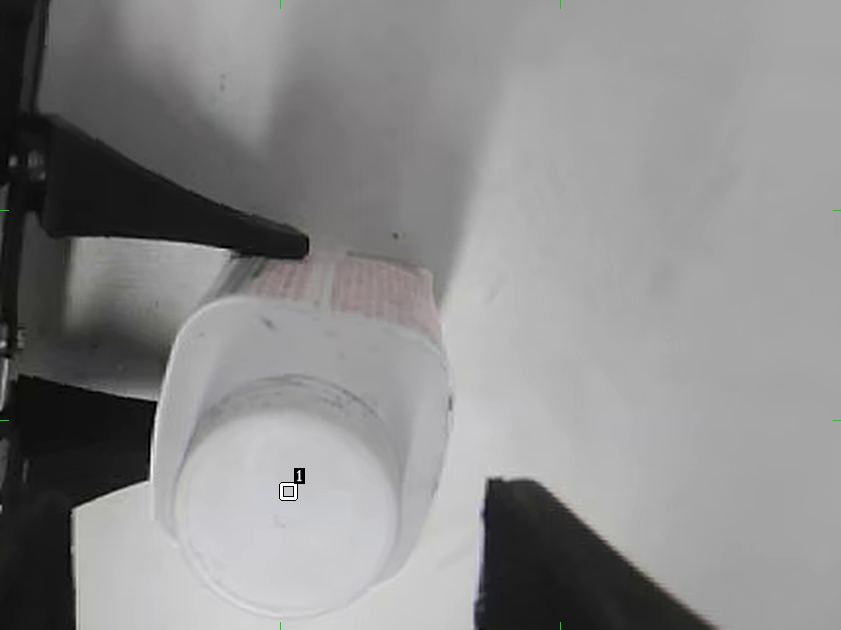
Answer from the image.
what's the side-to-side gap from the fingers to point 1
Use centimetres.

Right by 0.2 centimeters.

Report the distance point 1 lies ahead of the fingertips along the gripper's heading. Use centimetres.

3.7 centimeters.

